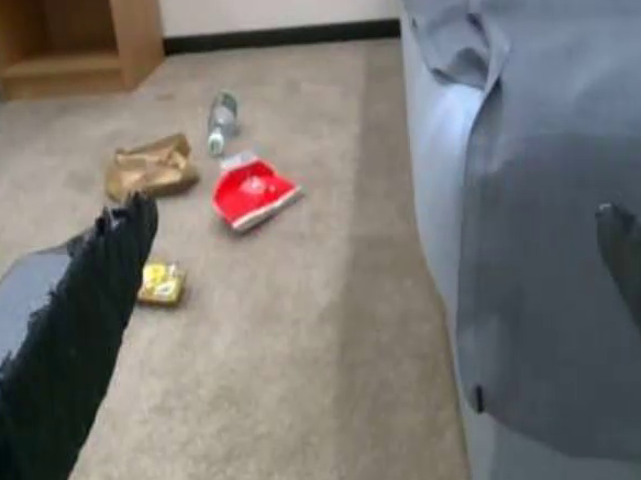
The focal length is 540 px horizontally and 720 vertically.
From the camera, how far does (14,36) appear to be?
5.333ft

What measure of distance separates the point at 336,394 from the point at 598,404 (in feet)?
1.11

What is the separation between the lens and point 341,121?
1.26m

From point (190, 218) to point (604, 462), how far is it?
2.384ft

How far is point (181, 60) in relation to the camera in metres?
1.77

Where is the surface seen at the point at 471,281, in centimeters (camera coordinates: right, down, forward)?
(9.1, 1.9, 32.0)

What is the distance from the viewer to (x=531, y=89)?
312 mm

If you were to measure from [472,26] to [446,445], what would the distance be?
32.0cm

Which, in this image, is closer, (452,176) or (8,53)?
(452,176)

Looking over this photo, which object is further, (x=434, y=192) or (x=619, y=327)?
(x=434, y=192)

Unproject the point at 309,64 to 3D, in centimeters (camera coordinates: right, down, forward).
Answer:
(-3.1, -40.0, 160.8)

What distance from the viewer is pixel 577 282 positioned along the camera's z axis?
0.31m

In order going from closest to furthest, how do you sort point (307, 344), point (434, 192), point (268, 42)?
1. point (434, 192)
2. point (307, 344)
3. point (268, 42)

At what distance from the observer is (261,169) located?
97.3 centimetres

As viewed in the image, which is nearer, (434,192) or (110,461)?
(434,192)

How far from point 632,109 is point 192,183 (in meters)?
0.88

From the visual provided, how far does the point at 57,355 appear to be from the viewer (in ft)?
0.28

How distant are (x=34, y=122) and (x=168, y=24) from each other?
1.820 feet

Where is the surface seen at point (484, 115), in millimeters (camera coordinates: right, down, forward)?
(96, -55, 310)

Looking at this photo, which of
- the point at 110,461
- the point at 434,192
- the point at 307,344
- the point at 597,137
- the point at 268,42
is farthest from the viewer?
the point at 268,42

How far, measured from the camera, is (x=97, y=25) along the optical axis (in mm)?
1787

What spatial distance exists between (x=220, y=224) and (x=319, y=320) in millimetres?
293

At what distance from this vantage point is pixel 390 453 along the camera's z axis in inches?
22.00
